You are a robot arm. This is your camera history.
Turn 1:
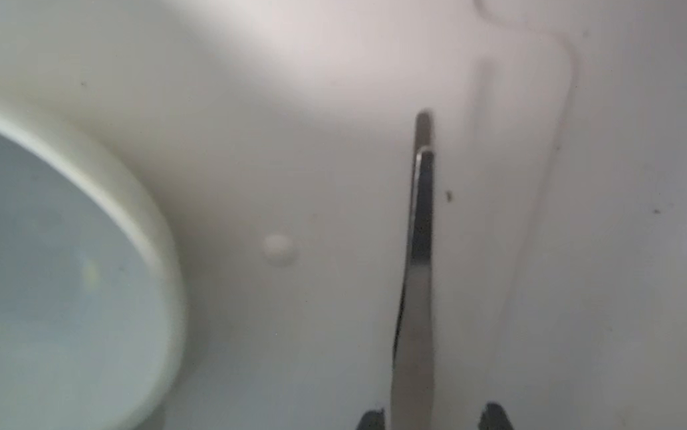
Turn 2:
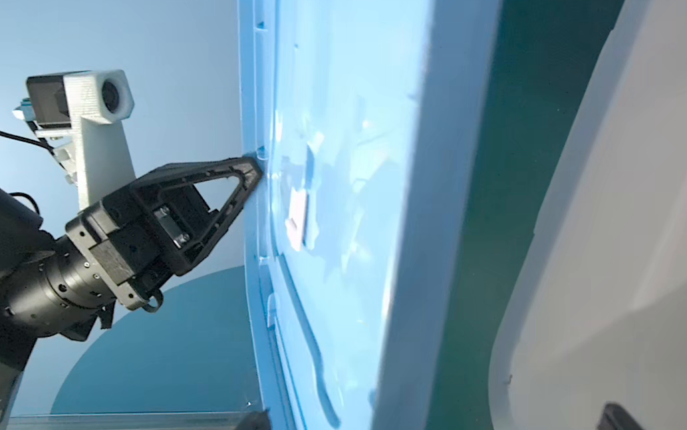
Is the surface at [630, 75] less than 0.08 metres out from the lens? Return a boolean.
False

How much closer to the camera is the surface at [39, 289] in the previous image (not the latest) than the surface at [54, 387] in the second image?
0.756 metres.

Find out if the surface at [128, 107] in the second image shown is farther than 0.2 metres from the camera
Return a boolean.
True

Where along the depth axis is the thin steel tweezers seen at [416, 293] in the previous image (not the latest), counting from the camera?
0.098 metres.

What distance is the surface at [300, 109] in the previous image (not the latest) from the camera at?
0.082 metres.

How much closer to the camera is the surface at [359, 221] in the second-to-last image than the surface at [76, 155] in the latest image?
0.228 metres.

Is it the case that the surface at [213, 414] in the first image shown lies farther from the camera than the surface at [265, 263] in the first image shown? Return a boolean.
True

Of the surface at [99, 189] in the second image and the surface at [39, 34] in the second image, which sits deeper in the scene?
The surface at [39, 34] in the second image.

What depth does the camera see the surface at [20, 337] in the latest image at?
0.358 metres.

